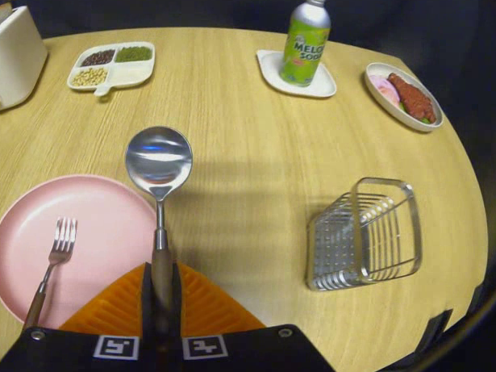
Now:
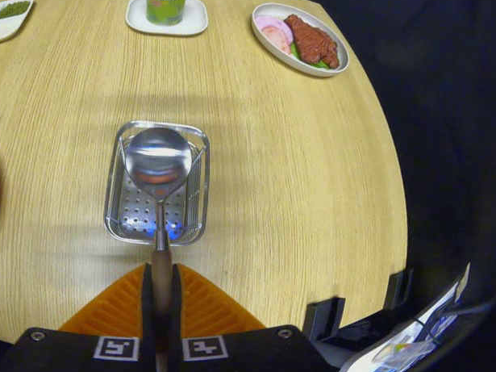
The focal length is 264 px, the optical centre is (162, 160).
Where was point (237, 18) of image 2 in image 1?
[351, 78]
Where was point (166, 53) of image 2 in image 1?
[311, 115]
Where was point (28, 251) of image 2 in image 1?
hidden
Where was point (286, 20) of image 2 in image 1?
[389, 79]
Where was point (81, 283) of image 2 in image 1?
hidden
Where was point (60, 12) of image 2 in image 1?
[187, 63]
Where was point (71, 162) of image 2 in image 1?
[251, 225]
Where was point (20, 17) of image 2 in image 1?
[146, 63]
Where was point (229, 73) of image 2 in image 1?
[366, 134]
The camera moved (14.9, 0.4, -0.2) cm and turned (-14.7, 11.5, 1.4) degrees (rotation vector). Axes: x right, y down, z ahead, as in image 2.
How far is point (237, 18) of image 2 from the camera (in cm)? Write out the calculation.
In image 1: (351, 78)
Lens distortion: too large to triangulate
Depth by eye ≈ 40.5 cm
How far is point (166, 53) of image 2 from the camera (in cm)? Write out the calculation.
In image 1: (311, 115)
Lens distortion: too large to triangulate
Depth by eye ≈ 36.3 cm
